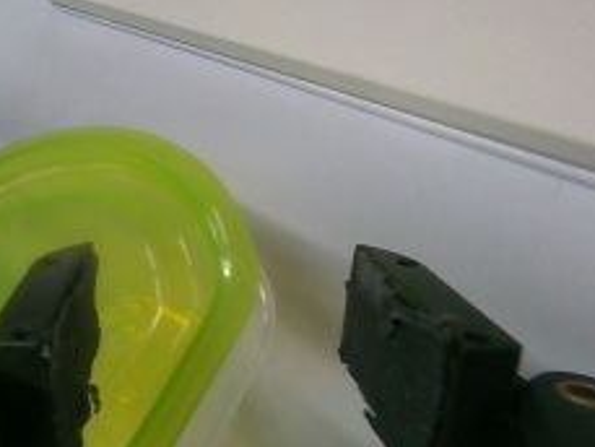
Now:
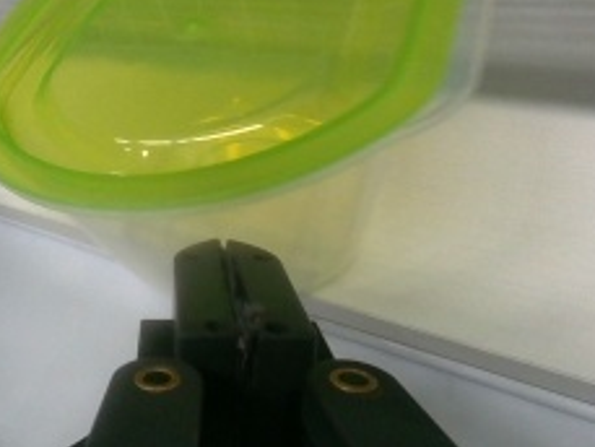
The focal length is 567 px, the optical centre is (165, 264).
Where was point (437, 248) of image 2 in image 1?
[573, 70]
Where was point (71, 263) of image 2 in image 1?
[241, 83]
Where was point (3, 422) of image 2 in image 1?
hidden
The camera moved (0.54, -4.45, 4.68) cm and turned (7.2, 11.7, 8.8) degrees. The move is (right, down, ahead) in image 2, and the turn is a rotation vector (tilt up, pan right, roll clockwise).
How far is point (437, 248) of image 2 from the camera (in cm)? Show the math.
Match in image 1: (573, 70)
Lens distortion: small
Without the rotation = (573, 70) rotated by (-7.2, -11.7, -8.8) degrees = (384, 119)
Shift in y = 119 - 248 = -129 px
Pixels from centre = 119 - 264 = -145 px
Depth = (focal length · move down - pixels from centre · move ahead) / shift = (567 · (-4.45) - (-145) · 4.68) / (-129) = (-2523.15 - (-678.6)) / (-129) = -1844.55 / (-129) = 14.3 cm
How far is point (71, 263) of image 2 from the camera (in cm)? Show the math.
Match in image 1: (241, 83)
Lens distortion: small
Without the rotation = (241, 83) rotated by (-7.2, -11.7, -8.8) degrees = (102, 159)
Shift in y = 159 - 263 = -104 px
Pixels from centre = 159 - 264 = -105 px
Depth = (focal length · move down - pixels from centre · move ahead) / shift = (567 · (-4.45) - (-105) · 4.68) / (-104) = (-2523.15 - (-491.4)) / (-104) = -2031.75 / (-104) = 19.5 cm
